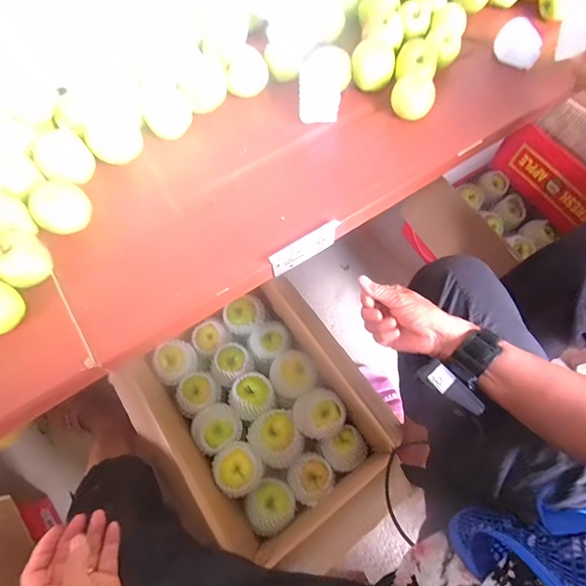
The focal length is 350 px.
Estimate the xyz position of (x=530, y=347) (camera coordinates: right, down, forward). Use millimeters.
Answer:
(284, 66, 406)

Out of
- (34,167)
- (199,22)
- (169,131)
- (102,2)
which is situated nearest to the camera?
(34,167)

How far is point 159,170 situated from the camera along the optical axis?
1.698 feet

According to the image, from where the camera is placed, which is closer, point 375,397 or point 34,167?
point 34,167

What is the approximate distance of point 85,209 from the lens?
0.473 meters

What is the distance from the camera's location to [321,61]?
51.6cm

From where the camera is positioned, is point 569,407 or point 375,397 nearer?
point 569,407

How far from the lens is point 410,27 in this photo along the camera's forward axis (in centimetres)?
58.4

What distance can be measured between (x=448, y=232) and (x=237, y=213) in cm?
45.2

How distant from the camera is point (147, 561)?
0.405m

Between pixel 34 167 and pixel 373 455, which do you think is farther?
pixel 373 455

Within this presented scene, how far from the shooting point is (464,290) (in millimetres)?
424

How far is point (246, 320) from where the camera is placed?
666 mm

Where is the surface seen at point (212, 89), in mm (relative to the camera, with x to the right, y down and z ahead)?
(-119, -302, 545)

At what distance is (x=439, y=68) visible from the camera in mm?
567

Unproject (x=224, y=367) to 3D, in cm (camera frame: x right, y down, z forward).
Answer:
(-12.3, 13.6, 63.6)

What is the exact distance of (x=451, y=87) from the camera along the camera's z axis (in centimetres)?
60.3

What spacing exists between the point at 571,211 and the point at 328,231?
0.650 meters

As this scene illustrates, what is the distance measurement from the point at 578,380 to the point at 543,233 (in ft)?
1.918

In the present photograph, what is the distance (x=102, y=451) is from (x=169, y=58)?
0.662m

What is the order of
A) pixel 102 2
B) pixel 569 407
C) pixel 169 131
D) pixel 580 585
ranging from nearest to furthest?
1. pixel 580 585
2. pixel 569 407
3. pixel 169 131
4. pixel 102 2

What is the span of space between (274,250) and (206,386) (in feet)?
0.894

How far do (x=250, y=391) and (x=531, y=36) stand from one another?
0.748 m
